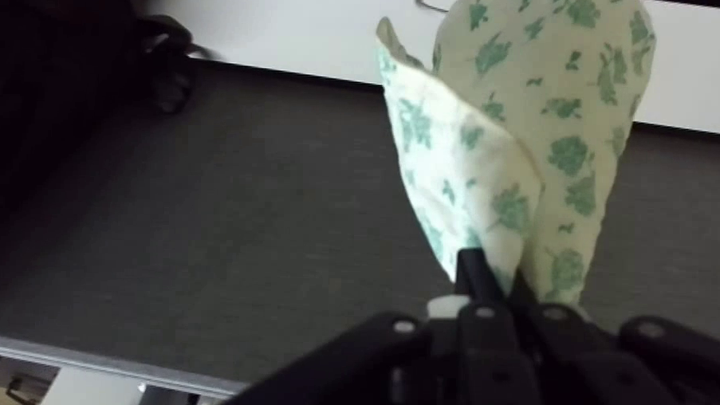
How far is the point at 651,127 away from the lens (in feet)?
2.376

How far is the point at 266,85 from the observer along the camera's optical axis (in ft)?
2.510

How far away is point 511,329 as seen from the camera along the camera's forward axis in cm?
11.9

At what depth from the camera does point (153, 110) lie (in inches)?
29.09

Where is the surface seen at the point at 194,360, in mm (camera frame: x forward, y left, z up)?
(555, 156, -150)

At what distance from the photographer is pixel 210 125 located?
0.726 meters

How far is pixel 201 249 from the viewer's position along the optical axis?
62.6 cm

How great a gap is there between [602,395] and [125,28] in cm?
72.7

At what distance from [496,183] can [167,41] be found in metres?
0.681

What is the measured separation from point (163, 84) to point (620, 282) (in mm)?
588

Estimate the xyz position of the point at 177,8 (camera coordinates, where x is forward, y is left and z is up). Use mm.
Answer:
(723, 219, 234)

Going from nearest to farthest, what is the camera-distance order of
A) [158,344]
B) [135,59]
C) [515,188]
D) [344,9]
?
1. [515,188]
2. [158,344]
3. [344,9]
4. [135,59]

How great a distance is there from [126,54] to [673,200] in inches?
26.07

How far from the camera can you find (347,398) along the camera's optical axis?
3.92 inches

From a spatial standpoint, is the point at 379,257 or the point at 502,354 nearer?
the point at 502,354

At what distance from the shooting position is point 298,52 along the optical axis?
29.03 inches

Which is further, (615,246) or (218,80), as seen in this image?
(218,80)

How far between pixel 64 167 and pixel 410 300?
1.383 ft

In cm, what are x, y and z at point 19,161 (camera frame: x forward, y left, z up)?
(56.4, 31.9, 3.8)

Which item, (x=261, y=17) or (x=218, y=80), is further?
(x=218, y=80)

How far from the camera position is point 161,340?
0.568m

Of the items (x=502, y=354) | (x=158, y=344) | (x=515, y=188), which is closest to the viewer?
(x=502, y=354)

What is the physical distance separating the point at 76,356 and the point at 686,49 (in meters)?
0.696
